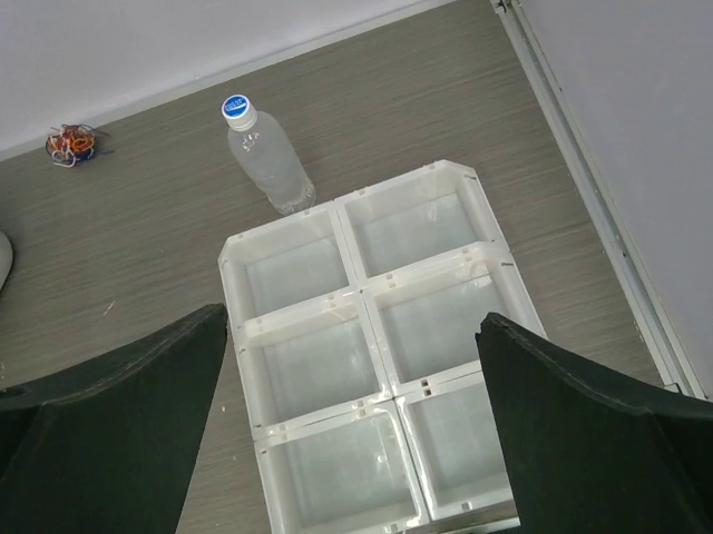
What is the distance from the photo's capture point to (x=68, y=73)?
668mm

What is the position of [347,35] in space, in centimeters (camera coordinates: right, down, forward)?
(-1.8, -37.3, 69.8)

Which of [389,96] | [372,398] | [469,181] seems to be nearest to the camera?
[372,398]

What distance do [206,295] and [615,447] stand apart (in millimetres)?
600

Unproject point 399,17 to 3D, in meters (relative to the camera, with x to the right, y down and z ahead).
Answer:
(0.065, -0.397, 0.689)

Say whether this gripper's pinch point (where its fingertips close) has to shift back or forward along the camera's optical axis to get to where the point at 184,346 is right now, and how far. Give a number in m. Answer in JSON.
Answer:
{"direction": "back", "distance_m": 0.034}

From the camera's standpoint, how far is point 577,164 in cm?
56.8

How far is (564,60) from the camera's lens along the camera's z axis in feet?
1.962

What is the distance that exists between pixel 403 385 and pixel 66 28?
0.662m

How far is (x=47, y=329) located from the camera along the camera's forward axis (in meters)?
0.647

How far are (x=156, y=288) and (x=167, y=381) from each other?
58.1 centimetres

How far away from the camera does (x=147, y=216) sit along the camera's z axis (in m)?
0.669

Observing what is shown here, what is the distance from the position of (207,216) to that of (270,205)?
0.321 ft

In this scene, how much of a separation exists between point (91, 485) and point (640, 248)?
0.602 m

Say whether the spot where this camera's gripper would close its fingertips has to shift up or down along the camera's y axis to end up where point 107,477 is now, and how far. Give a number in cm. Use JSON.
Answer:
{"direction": "down", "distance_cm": 2.2}

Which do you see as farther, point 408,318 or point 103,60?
point 103,60

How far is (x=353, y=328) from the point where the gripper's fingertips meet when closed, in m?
0.413

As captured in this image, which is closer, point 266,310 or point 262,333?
point 262,333

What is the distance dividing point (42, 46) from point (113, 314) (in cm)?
39.7

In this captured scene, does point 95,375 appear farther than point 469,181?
No

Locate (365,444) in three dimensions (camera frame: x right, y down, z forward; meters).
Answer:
(0.009, 0.212, 0.517)

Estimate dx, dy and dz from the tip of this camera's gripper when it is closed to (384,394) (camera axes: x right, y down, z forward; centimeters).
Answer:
(3.1, 11.6, 30.6)

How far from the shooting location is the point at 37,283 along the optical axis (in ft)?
2.210

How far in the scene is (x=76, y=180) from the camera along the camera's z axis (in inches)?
28.16

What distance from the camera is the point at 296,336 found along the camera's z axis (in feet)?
1.854

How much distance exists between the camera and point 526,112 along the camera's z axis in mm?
602

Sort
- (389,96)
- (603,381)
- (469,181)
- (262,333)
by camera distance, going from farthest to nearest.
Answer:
(389,96) → (469,181) → (262,333) → (603,381)
